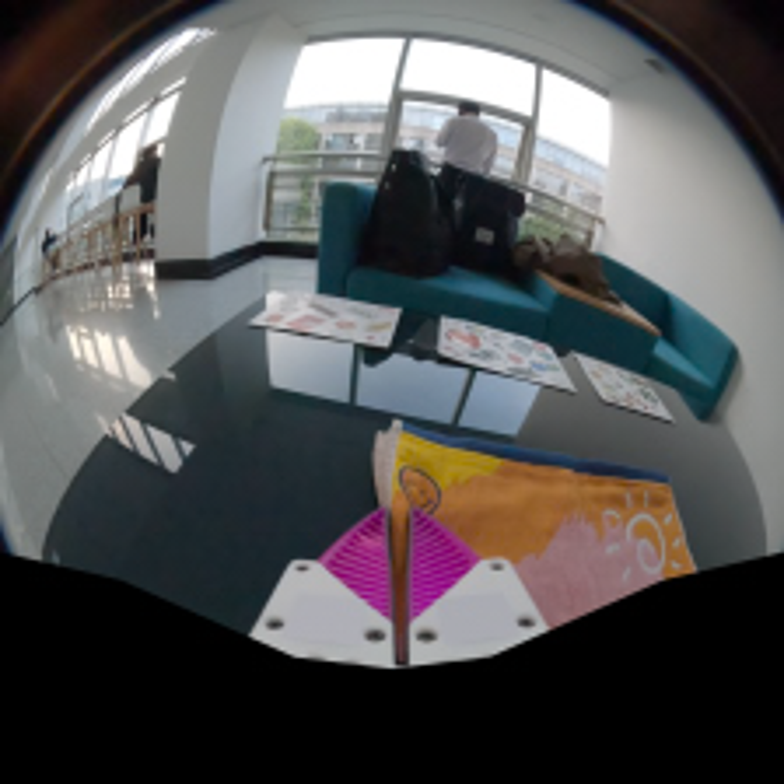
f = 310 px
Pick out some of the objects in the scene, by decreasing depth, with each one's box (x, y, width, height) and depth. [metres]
- metal railing: [262, 150, 344, 98], 2.371 m
- teal sofa: [318, 182, 420, 238], 1.163 m
- black backpack: [455, 172, 70, 104], 1.030 m
- brown bag: [514, 234, 109, 70], 0.790 m
- black backpack: [360, 150, 95, 126], 0.769 m
- white sticker sheet: [248, 290, 151, 56], 0.451 m
- white sticker sheet: [438, 318, 140, 74], 0.446 m
- white sticker sheet: [574, 354, 98, 66], 0.429 m

